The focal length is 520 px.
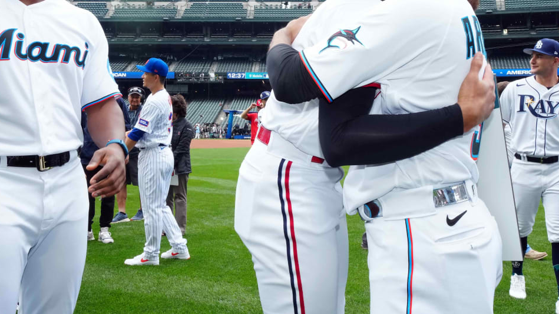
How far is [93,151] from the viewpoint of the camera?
7.44 metres

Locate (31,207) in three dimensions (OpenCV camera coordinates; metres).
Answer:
(-0.93, 0.19, 2.08)

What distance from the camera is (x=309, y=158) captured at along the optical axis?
1940 mm

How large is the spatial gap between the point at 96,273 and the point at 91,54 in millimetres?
4050

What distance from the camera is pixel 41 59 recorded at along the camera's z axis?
7.28ft

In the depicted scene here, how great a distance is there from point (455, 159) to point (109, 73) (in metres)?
1.78

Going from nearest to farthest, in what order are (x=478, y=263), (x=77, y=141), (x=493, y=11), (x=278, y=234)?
(x=478, y=263), (x=278, y=234), (x=77, y=141), (x=493, y=11)

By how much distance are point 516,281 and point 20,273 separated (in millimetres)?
4441

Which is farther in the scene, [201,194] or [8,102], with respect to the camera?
[201,194]

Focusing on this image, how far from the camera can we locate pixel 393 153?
1.47m

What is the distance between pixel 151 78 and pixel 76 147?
3.94 m

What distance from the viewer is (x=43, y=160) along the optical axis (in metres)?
2.15

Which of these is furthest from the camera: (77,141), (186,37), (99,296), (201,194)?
(186,37)

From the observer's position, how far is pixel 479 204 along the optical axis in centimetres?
160

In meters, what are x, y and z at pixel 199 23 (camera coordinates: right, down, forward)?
(-7.37, -12.48, 48.88)

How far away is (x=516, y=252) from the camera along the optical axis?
71.1 inches

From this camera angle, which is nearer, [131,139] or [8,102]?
[8,102]

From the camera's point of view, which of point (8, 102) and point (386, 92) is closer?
point (386, 92)

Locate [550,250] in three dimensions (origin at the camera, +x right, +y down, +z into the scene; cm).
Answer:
(366, 126, 679)

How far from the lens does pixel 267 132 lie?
83.9 inches

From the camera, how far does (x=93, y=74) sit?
2.48 meters

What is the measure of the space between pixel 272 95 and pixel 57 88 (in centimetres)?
93

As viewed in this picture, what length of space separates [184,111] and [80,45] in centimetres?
538
